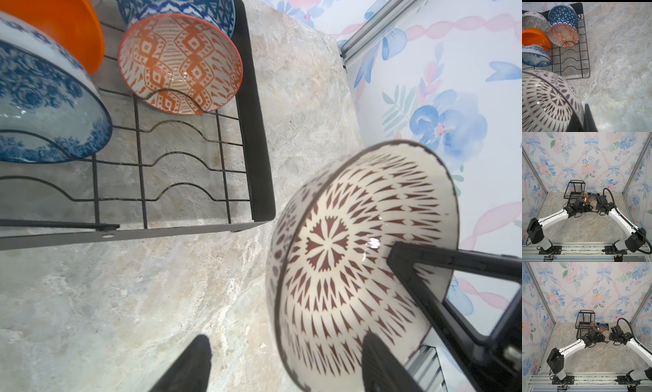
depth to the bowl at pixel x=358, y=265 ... 15.3 cm
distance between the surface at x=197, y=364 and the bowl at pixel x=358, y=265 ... 11.4 cm
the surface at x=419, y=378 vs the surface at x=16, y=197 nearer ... The surface at x=16, y=197
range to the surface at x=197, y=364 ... 7.7 cm
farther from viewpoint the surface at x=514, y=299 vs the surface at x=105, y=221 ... The surface at x=105, y=221
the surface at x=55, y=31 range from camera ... 22.3 cm
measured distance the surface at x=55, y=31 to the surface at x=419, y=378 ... 74.7 cm
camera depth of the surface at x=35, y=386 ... 20.4 cm
